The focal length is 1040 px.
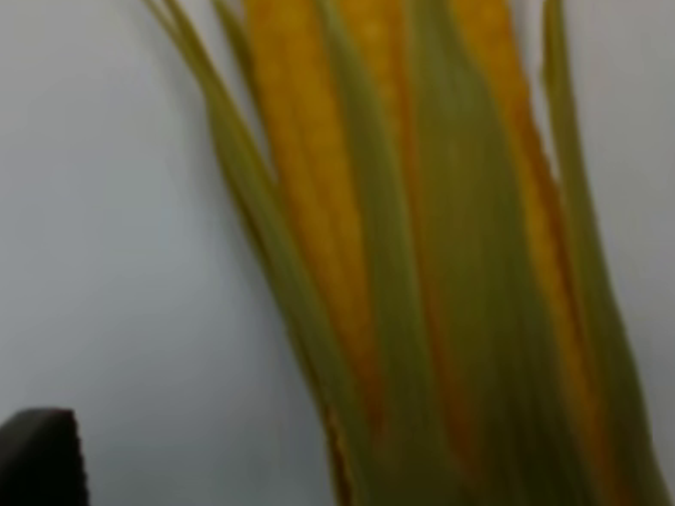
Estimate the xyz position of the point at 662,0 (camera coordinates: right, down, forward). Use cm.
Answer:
(5.2, -4.0, 16.6)

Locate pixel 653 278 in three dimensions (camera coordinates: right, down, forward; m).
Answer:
(0.052, 0.004, 0.175)

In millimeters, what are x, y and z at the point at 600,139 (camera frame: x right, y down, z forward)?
(43, -19, 171)

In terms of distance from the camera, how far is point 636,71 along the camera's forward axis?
6.62 inches

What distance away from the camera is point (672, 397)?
0.586ft

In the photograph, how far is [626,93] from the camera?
169mm

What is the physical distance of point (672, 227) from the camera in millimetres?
173

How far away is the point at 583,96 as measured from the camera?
170mm

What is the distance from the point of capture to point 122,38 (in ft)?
0.576

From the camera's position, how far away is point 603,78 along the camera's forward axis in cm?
16.9

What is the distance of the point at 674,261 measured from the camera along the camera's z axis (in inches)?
6.85

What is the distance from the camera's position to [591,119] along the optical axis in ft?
0.559
